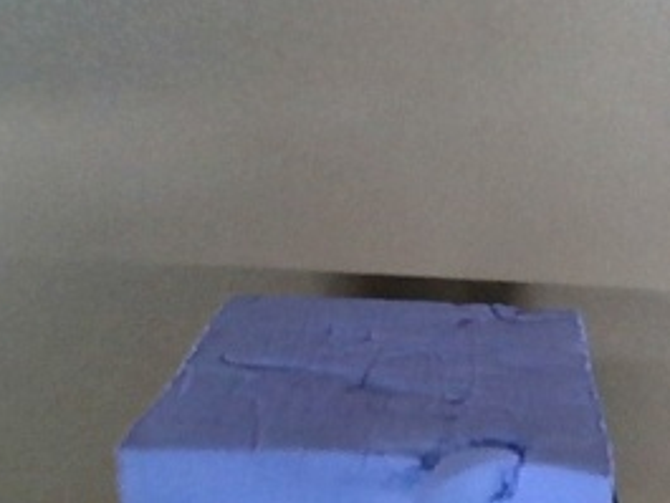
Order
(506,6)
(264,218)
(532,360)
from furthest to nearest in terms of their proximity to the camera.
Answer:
(264,218) → (506,6) → (532,360)

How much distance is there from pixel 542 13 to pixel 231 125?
63 millimetres

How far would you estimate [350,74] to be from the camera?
18.2 centimetres

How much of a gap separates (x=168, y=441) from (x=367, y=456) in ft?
0.082

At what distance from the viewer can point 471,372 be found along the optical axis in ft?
0.469

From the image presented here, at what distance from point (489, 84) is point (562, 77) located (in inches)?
0.54

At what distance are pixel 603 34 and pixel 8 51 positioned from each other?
0.113 meters

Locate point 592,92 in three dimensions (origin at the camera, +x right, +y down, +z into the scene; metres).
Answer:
(0.048, -0.029, 0.175)

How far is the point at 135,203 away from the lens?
198mm

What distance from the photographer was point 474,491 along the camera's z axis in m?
0.119

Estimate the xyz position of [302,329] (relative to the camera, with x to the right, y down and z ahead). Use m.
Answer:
(-0.005, 0.012, 0.160)

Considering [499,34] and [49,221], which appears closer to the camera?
[499,34]

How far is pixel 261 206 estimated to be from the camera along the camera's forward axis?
0.194 metres

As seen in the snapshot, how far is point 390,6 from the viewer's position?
0.177 m

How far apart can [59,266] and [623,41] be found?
0.120 meters

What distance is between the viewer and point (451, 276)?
192mm

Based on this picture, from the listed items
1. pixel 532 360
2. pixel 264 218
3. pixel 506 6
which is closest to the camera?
pixel 532 360

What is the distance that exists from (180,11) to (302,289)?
5.9cm

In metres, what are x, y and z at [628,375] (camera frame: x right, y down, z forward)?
(0.058, 0.024, 0.192)

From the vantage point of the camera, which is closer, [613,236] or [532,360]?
[532,360]

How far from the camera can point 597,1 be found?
169 mm

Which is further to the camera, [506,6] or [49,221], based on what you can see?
[49,221]

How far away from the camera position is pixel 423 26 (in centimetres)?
17.7
